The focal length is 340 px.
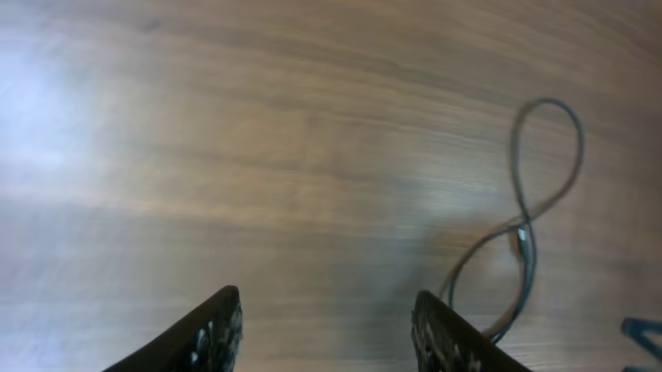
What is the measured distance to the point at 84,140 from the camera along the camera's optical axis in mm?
241

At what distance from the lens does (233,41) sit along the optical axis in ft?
0.882

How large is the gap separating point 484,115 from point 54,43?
14.91 inches

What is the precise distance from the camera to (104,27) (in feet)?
0.786

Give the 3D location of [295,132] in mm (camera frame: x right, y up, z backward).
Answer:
(-32, 47, -292)

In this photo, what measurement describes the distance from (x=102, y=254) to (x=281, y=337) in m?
0.162

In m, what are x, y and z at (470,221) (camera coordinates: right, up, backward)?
(0.149, -0.038, -0.363)

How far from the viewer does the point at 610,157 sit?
43.2 cm

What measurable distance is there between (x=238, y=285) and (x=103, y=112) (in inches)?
6.68

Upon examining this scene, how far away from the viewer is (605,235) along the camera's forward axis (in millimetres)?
441

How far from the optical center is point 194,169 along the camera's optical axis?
267 mm

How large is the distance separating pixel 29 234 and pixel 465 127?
1.262ft

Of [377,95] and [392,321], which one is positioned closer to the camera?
[377,95]

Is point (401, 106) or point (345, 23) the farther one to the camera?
point (401, 106)

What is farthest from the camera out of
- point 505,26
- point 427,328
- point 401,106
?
point 505,26

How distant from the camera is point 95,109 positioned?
0.242 m

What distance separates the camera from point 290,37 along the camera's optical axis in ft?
0.930
